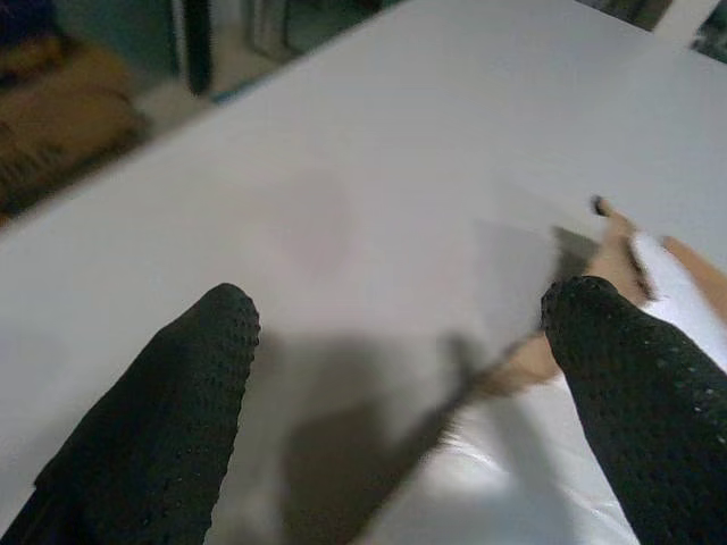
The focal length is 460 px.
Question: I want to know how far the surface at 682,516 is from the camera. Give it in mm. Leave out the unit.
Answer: 60

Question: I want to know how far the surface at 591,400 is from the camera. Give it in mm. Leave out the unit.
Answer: 81

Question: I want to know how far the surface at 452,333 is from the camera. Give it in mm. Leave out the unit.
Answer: 191

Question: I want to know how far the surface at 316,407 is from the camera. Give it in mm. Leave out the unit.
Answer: 154

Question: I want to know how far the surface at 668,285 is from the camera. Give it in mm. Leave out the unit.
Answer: 181

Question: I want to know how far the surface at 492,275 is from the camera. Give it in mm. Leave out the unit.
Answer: 218

